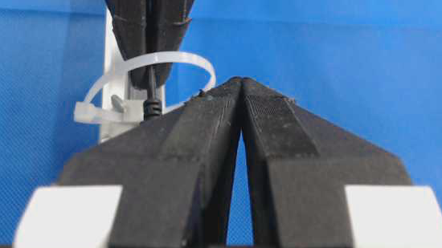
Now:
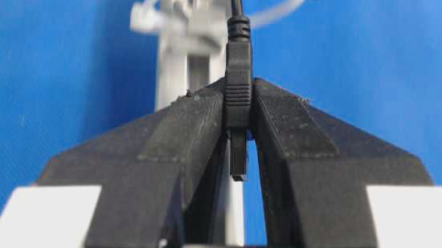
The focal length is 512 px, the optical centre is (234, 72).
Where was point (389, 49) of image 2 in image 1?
hidden
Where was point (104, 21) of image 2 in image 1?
[55, 115]
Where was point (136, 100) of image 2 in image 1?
hidden
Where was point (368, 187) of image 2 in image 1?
on the gripper
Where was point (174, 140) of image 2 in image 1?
on the gripper
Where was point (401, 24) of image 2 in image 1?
[314, 101]
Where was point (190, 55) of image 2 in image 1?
hidden
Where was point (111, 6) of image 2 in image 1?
[61, 102]
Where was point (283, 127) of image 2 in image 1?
on the gripper
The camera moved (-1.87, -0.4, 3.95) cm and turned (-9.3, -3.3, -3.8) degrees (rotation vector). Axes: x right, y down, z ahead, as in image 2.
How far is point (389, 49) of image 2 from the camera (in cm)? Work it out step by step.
In image 1: hidden, so can't triangulate
Estimated depth ≈ 24.1 cm
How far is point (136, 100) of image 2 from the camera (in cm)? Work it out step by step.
In image 1: hidden, so can't triangulate
Estimated depth ≈ 20.5 cm
